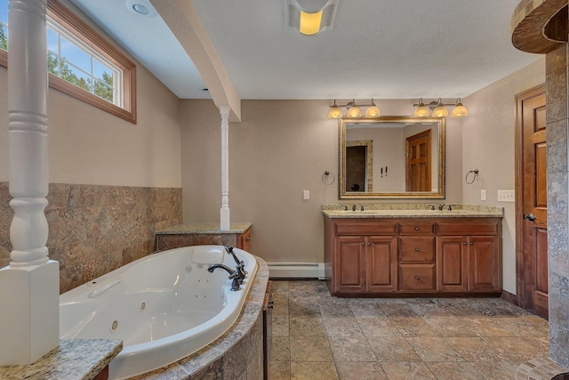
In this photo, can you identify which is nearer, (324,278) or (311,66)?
(311,66)

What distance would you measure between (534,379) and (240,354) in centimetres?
165

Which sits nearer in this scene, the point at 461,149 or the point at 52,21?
the point at 52,21

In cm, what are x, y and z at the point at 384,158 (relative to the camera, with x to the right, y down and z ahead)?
(128, -40, 338)

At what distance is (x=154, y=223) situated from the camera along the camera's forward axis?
266cm

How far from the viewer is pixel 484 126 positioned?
9.83 ft

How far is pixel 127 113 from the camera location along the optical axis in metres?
2.25

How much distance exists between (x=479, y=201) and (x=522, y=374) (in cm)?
203

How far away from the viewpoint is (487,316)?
7.91 ft

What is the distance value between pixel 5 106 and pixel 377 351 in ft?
8.64

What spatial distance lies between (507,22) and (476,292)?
249 cm

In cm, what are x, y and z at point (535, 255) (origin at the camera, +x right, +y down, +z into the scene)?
(232, 61, 243)

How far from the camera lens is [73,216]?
1666 mm

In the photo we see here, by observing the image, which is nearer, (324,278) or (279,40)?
(279,40)

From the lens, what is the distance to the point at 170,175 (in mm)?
3096

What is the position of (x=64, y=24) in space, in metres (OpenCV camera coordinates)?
(-1.39, -1.04, 1.66)

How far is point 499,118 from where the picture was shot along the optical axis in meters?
2.79

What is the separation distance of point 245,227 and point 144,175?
1.14 m

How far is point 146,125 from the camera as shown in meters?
2.57

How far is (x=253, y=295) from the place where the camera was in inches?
57.4

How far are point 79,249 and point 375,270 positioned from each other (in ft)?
8.51

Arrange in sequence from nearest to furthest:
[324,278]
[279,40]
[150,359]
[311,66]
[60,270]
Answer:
1. [150,359]
2. [60,270]
3. [279,40]
4. [311,66]
5. [324,278]

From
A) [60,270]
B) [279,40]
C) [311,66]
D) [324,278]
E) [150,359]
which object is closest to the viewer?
[150,359]
